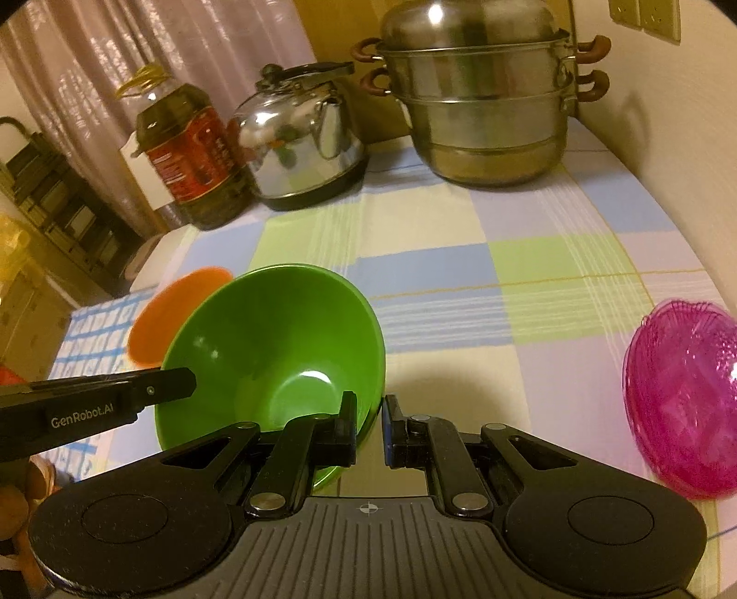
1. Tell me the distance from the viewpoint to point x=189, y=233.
The depth is 66.7 cm.
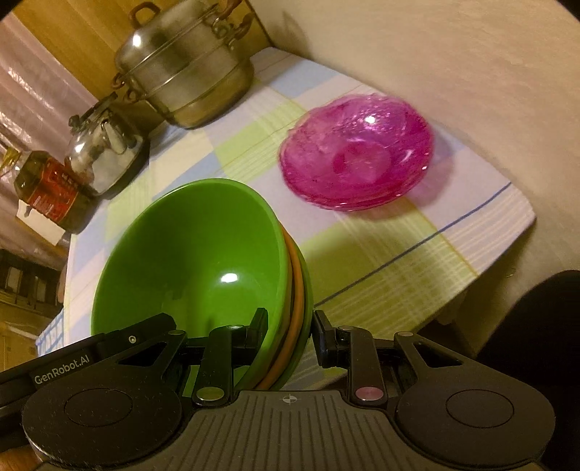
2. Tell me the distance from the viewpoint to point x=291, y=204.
The depth is 36.4 cm.
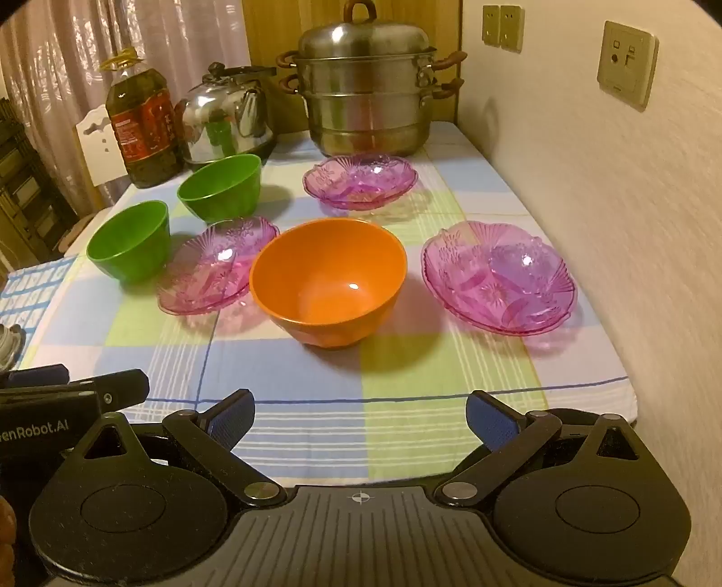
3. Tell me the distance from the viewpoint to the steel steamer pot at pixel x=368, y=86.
The depth is 49.9 cm.
